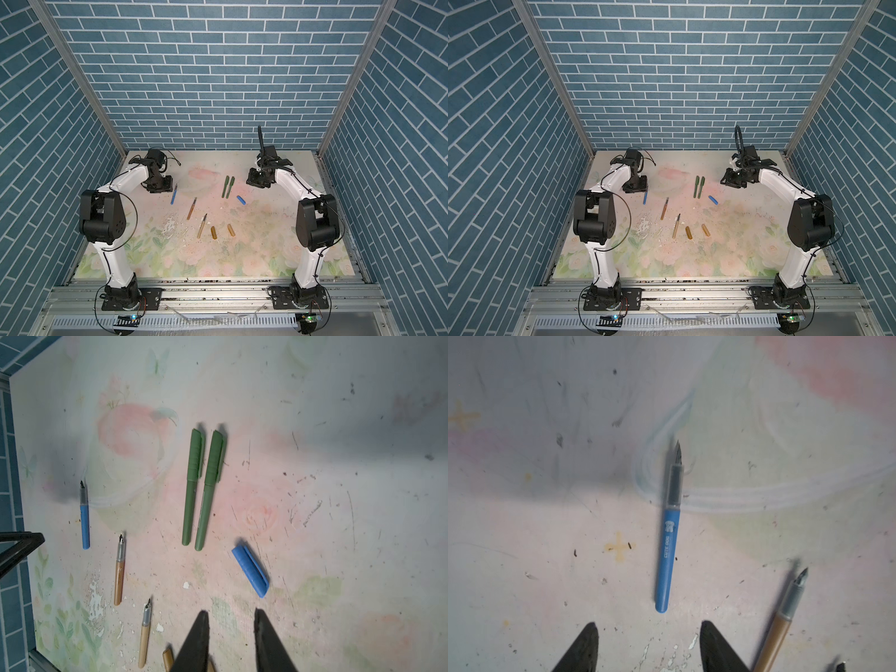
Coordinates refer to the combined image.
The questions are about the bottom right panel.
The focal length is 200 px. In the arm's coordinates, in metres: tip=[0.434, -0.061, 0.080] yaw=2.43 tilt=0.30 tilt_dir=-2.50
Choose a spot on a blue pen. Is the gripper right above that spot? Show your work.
Blue pen: at (666, 555)
Where the gripper would land: (640, 566)
Offset right in the image ≈ 0.020 m
Offset up in the image ≈ 0.012 m
Image right, in the arm's axes = (cos(yaw), sin(yaw)) = (cos(2.43), sin(2.43)) = (-0.757, 0.653)
Image up, in the arm's axes = (-sin(yaw), cos(yaw)) = (-0.653, -0.757)
Move = offset right × image right + offset up × image up = 0.020 × (-0.757, 0.653) + 0.012 × (-0.653, -0.757) = (-0.023, 0.004) m
Goal = tip + move = (0.434, -0.061) + (-0.023, 0.004) = (0.411, -0.057) m
Length of the move = √((-0.023)² + 0.004²) = 0.023 m
Lined up (within 0.02 m)? 0.023 ≥ 0.02, so no
